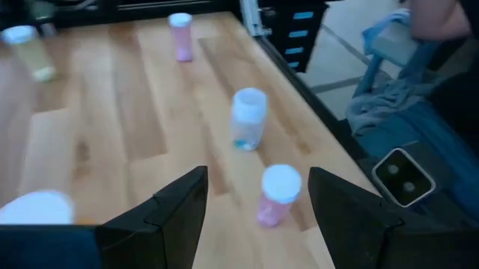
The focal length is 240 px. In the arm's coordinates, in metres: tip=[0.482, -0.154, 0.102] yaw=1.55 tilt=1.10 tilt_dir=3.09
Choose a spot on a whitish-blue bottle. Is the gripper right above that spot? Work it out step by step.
Whitish-blue bottle: pixel (248, 119)
Going straight down, the gripper lands at: (246, 256)
Offset right in the image ≈ -0.001 m
Offset up in the image ≈ 0.101 m
Image right, in the arm's axes = (cos(yaw), sin(yaw)) = (cos(1.55), sin(1.55)) = (0.021, 1.000)
Image up, in the arm's axes = (-sin(yaw), cos(yaw)) = (-1.000, 0.021)
Move = offset right × image right + offset up × image up = -0.001 × (0.021, 1.000) + 0.101 × (-1.000, 0.021) = (-0.101, 0.001) m
Target = tip + move = (0.482, -0.154) + (-0.101, 0.001) = (0.381, -0.153) m
Length of the move = √((-0.101)² + 0.001²) = 0.101 m
Lined up (within 0.02 m)? 0.101 ≥ 0.02, so no
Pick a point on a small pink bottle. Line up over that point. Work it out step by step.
Small pink bottle: pixel (276, 196)
Going straight down, the gripper lands at: (246, 256)
Offset right in the image ≈ 0.016 m
Offset up in the image ≈ 0.020 m
Image right, in the arm's axes = (cos(yaw), sin(yaw)) = (cos(1.55), sin(1.55)) = (0.021, 1.000)
Image up, in the arm's axes = (-sin(yaw), cos(yaw)) = (-1.000, 0.021)
Move = offset right × image right + offset up × image up = 0.016 × (0.021, 1.000) + 0.020 × (-1.000, 0.021) = (-0.020, 0.016) m
Target = tip + move = (0.482, -0.154) + (-0.020, 0.016) = (0.462, -0.138) m
Length of the move = √((-0.020)² + 0.016²) = 0.026 m
Lined up before the move (within 0.02 m)? 0.026 ≥ 0.02, so no
